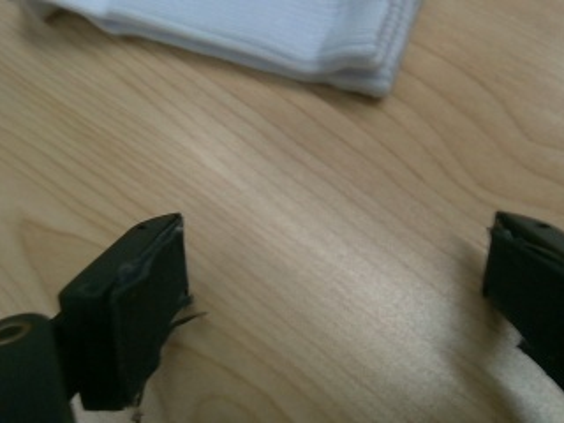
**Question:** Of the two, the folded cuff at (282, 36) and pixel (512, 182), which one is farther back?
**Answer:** the folded cuff at (282, 36)

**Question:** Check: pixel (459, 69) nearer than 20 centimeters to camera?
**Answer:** yes

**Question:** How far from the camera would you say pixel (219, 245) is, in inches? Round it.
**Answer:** 4 inches

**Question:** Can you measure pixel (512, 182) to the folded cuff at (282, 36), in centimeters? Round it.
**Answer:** 9 centimeters

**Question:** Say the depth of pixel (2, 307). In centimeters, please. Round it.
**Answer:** 11 centimeters

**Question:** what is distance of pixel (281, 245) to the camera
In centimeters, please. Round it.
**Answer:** 11 centimeters

